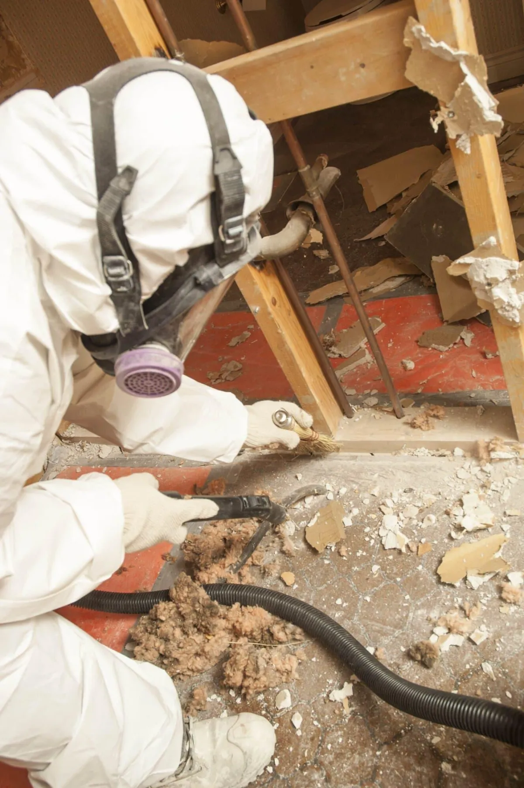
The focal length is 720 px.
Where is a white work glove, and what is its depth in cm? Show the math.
Pixel: (156, 513)
Endpoints: (122, 506), (212, 516)
Apparent span = sqrt((212 - 122)^2 + (516 - 506)^2) = 91 px
Real span: about 14.0 cm
Distance from the camera = focal length * real span / apparent span = 720 * 14.0 / 91 = 110.8 cm
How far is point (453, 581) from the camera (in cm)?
117.0
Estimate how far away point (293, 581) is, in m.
1.287
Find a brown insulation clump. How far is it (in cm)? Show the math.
Pixel: (215, 638)
Endpoints: (138, 622), (298, 660)
Apparent span = sqrt((298 - 138)^2 + (660 - 622)^2) = 164 px
Real span: about 27.8 cm
Distance from the camera = focal length * real span / apparent span = 720 * 27.8 / 164 = 122.0 cm
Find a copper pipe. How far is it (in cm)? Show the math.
Pixel: (342, 261)
Endpoints: (228, 0), (401, 416)
Apparent span = sqrt((401 - 228)^2 + (416 - 0)^2) = 451 px
Real span: about 75.4 cm
Distance from the camera = focal length * real span / apparent span = 720 * 75.4 / 451 = 120.4 cm
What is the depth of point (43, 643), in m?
0.957
